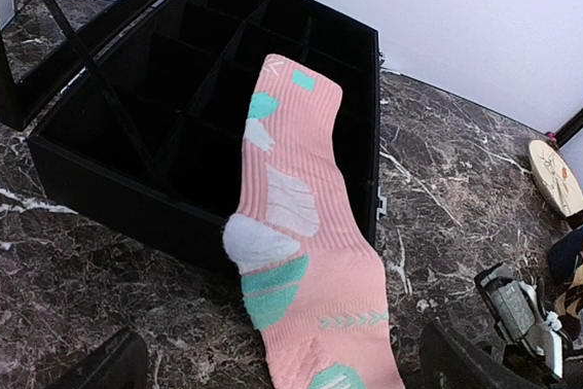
Prompt: How much more must the gripper move forward for its fingers to be level with the sock at x=313, y=276? (in millimetres)
Response: approx. 92 mm

Prompt: If you want to line up with the black divider box at x=180, y=72, is it a left or a right move?
Response: left

Prompt: Would the tool's pointing direction hit within 30 mm of the sock at x=313, y=276? Return a boolean.
Response: false

Prompt: Compute the distance along the gripper's forward axis from the finger tips to the black divider box at x=180, y=72. (in millimetres)
Response: approx. 275 mm

